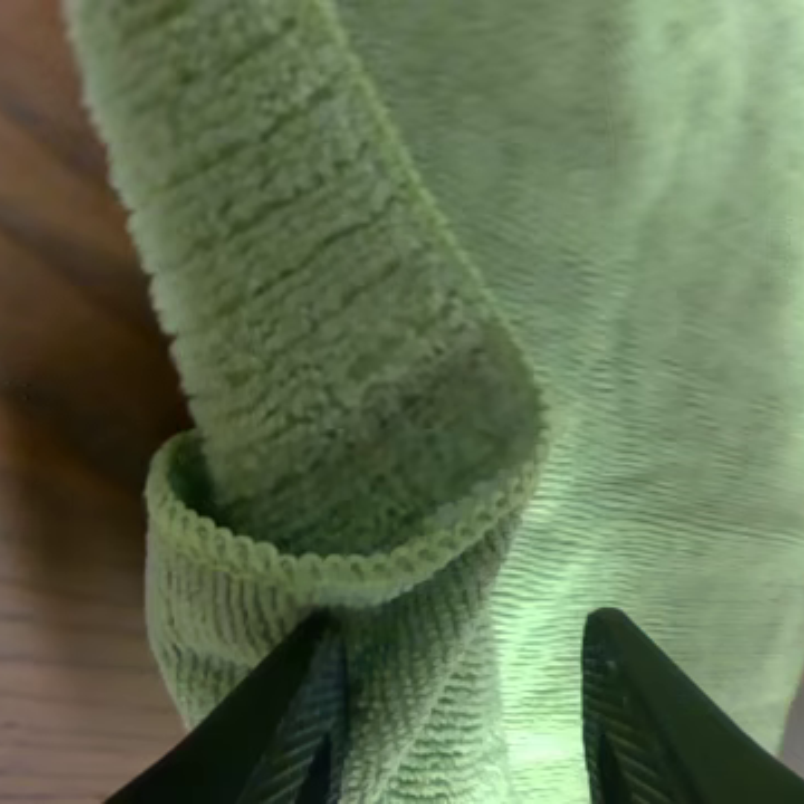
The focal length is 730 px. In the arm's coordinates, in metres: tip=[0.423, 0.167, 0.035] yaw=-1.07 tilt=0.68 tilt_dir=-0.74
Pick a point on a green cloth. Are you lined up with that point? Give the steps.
Green cloth: at (644, 208)
Where the gripper would land, going straight down: (432, 648)
Error right in the picture ≈ 0.082 m
Error up in the picture ≈ 0.060 m
Picture right, in the arm's axes = (cos(yaw), sin(yaw)) = (cos(-1.07), sin(-1.07)) = (0.480, -0.877)
Picture up, in the arm's axes = (-sin(yaw), cos(yaw)) = (0.877, 0.480)
Move = error right × picture right + error up × picture up = 0.082 × (0.480, -0.877) + 0.060 × (0.877, 0.480) = (0.092, -0.043) m
New position = tip + move = (0.423, 0.167) + (0.092, -0.043) = (0.515, 0.124) m
Distance to move = √(0.092² + (-0.043)²) = 0.102 m
Lined up (within 0.02 m)? 0.102 ≥ 0.02, so no
